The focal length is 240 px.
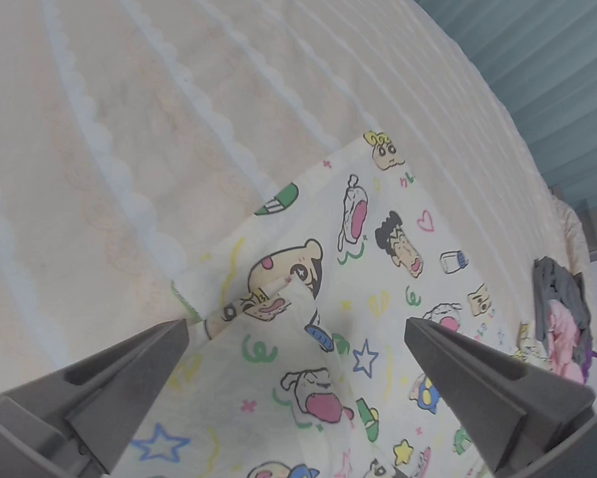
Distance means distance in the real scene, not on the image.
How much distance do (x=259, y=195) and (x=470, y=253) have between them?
0.890 feet

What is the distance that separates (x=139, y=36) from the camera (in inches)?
5.27

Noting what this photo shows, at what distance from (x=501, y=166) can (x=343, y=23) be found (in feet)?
1.523

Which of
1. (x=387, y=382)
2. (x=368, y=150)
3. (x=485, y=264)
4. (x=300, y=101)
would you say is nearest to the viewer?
(x=387, y=382)

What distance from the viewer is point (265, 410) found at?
0.114m

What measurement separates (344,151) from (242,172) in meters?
0.097

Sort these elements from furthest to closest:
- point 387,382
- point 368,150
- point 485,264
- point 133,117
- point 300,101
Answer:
point 485,264, point 368,150, point 300,101, point 387,382, point 133,117

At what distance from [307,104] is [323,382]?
21.6cm

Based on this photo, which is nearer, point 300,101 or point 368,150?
point 300,101

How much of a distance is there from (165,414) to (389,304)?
6.48 inches

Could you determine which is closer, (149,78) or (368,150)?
(149,78)

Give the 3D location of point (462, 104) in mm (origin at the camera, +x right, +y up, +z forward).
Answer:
(367, 286, 418)

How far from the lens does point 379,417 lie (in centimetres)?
15.4

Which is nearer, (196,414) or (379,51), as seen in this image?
(196,414)

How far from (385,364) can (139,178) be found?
8.25 inches

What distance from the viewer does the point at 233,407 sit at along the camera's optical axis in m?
0.108

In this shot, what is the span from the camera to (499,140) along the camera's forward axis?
50.3 cm

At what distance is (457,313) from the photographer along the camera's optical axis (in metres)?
0.223

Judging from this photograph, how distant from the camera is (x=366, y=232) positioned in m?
0.192

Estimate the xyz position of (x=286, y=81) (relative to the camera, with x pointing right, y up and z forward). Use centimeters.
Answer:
(-1.1, 14.3, 19.2)

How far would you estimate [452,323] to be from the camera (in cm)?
21.5

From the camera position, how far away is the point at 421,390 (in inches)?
7.04

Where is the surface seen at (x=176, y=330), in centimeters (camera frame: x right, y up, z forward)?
(-4.9, -3.8, 9.0)
